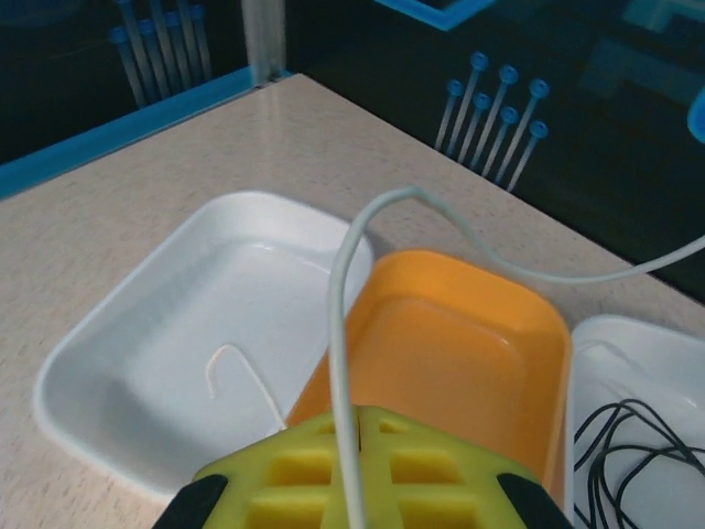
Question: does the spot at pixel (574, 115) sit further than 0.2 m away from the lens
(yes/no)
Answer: yes

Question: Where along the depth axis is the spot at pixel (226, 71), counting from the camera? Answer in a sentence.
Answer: Looking through the camera, the spot at pixel (226, 71) is about 0.656 m away.

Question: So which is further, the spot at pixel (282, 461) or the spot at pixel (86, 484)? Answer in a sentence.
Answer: In this photo, of the spot at pixel (282, 461) and the spot at pixel (86, 484), the more distant one is the spot at pixel (86, 484).

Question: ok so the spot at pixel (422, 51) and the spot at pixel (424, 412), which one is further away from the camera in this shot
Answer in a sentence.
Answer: Between the spot at pixel (422, 51) and the spot at pixel (424, 412), the one lying at greater depth is the spot at pixel (422, 51).

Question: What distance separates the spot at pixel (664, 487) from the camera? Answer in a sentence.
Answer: In this image, the depth of the spot at pixel (664, 487) is roughly 0.322 m.

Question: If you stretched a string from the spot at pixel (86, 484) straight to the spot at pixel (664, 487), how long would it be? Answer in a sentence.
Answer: Taking depth into account, the spot at pixel (86, 484) and the spot at pixel (664, 487) are 0.420 m apart.

